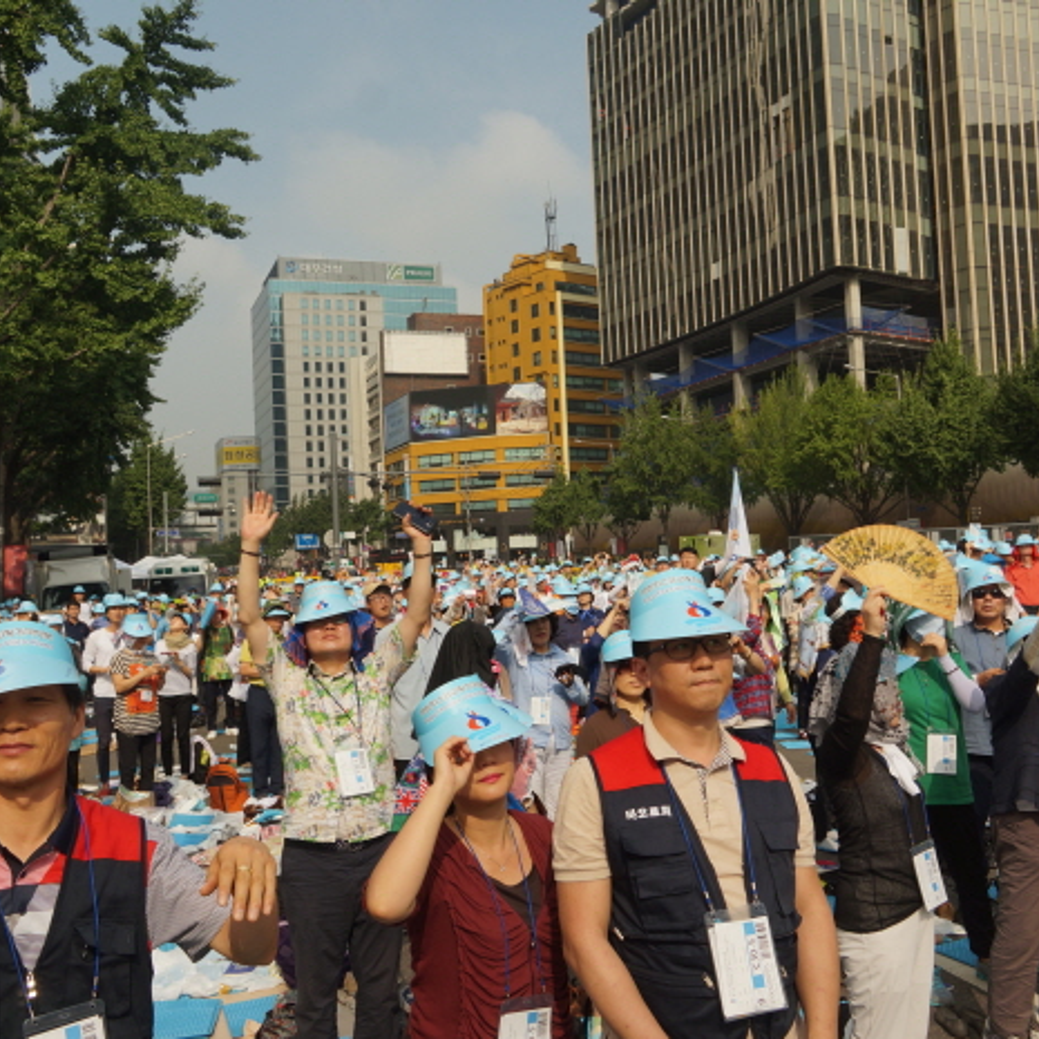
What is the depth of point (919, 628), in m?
4.69
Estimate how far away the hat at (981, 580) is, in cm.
508.0
